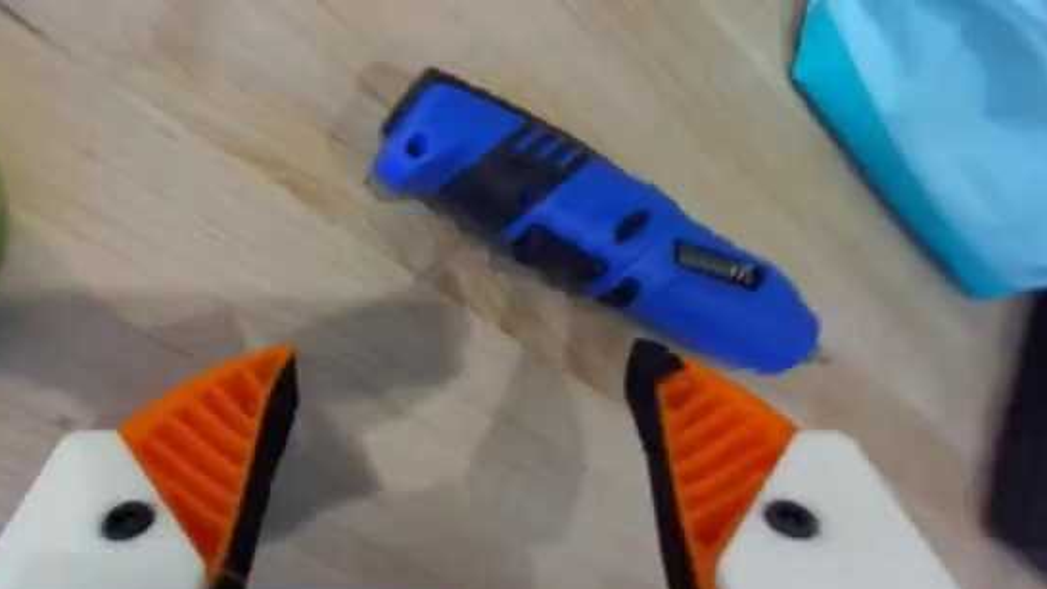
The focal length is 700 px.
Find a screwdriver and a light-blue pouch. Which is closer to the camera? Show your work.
Screwdriver: pixel (595, 219), depth ≈ 23.5 cm
Light-blue pouch: pixel (936, 116), depth ≈ 33.3 cm
Comparison: 23.5 < 33.3
Answer: screwdriver
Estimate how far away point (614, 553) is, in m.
0.29
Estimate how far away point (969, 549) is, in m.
0.41
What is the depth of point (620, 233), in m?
0.24
